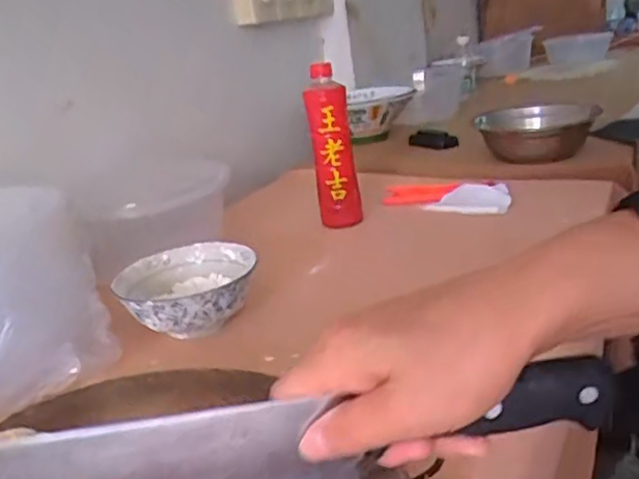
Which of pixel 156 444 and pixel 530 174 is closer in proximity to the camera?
pixel 156 444

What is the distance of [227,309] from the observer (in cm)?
63.5

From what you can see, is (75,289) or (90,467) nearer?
(90,467)

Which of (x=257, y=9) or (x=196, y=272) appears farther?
(x=257, y=9)

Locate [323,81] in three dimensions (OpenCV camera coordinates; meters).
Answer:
(0.005, -0.214, 0.856)

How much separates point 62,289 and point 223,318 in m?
0.15

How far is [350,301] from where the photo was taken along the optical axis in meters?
1.03

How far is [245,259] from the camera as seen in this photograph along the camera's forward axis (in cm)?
70.2

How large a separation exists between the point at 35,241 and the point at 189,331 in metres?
0.17

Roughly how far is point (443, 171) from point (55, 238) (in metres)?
0.67

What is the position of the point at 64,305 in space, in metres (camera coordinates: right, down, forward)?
(-0.243, 0.063, 0.611)

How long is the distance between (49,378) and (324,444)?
388 millimetres

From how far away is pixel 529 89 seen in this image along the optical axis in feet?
7.00

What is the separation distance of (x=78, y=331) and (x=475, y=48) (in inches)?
66.16

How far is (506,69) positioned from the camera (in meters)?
2.18

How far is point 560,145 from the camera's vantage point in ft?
3.34

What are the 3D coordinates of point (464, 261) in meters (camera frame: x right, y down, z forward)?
(0.225, 0.035, 0.983)

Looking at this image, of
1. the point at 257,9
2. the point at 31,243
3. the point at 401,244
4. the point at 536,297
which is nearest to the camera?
the point at 536,297

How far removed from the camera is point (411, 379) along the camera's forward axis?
0.24 meters

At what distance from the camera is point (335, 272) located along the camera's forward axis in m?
1.04

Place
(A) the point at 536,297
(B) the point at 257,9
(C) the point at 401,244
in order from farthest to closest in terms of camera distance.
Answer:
(B) the point at 257,9, (C) the point at 401,244, (A) the point at 536,297

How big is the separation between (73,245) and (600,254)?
1.740ft

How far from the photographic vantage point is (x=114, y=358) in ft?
2.04
